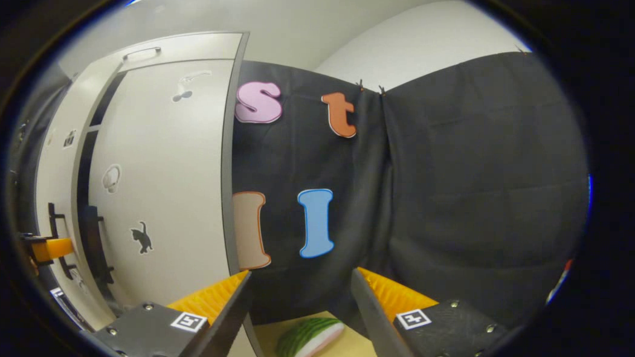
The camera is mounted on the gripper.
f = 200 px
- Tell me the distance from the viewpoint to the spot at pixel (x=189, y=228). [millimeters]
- 230 millimeters.
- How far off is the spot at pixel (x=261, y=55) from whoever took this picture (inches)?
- 62.1 inches.
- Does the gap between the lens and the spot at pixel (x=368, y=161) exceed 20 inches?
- Yes.
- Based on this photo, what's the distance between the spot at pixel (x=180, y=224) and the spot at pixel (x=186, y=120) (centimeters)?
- 18.9 centimeters.
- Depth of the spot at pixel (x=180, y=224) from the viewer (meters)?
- 0.225 meters.
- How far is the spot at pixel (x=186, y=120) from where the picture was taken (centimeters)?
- 25.2 centimeters.
